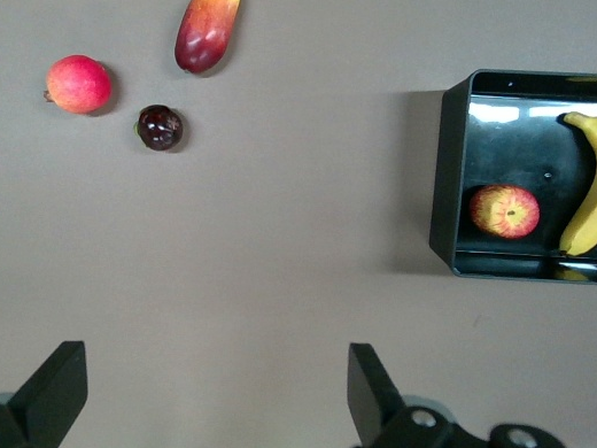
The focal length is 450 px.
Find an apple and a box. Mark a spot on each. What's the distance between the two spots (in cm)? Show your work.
Apple: at (504, 211), depth: about 54.5 cm
Box: at (444, 182), depth: about 56.8 cm
Gap in the image plane: about 7.4 cm
Depth gap = 56.8 - 54.5 = 2.3 cm
Distance = sqrt(gap in the image plane^2 + depth gap^2) = sqrt(7.4^2 + 2.3^2) = 7.7 cm
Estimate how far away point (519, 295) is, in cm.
62.5
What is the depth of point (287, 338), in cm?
64.9
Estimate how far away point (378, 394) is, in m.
0.117
